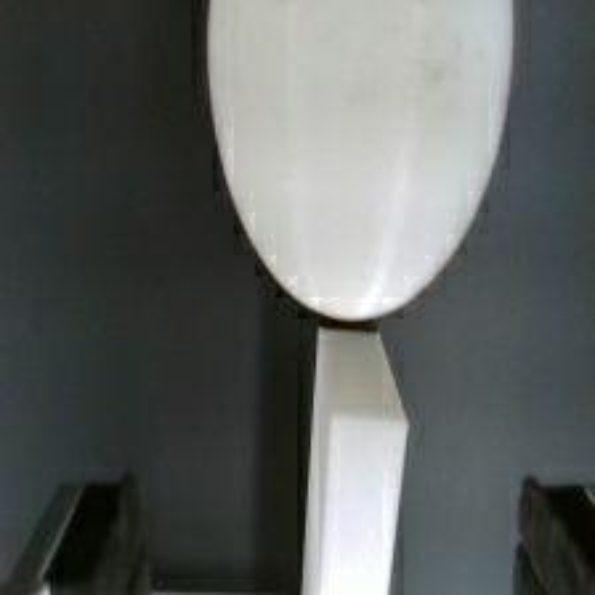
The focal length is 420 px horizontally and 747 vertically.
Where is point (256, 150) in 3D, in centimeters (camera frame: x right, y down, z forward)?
(-0.9, -1.6, 8.2)

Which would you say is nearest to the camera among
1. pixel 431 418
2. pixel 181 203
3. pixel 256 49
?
pixel 256 49

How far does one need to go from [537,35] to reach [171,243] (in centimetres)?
11.2

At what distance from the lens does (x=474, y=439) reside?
0.492ft

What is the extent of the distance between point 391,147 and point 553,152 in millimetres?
78

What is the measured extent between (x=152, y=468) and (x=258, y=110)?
92 millimetres

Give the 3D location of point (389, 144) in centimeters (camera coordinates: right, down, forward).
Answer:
(1.7, -1.6, 8.0)

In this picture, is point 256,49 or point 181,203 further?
point 181,203

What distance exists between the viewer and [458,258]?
13.4 cm

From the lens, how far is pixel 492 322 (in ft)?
0.460

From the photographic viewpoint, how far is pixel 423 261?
0.281 feet

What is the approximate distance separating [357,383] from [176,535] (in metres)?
0.076

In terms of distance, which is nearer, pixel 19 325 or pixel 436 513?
pixel 19 325

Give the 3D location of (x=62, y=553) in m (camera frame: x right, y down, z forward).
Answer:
(-0.038, 0.023, 0.067)

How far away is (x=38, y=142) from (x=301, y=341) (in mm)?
82

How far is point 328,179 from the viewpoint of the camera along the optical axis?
0.082 m

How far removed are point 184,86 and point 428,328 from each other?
8.7 centimetres

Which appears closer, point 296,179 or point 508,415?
point 296,179

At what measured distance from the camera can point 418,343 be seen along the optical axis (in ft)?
0.458

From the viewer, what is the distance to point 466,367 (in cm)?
14.3

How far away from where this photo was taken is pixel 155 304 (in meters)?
0.130

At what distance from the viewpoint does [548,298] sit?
0.140 m

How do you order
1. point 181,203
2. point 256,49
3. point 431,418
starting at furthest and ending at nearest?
point 431,418 > point 181,203 > point 256,49
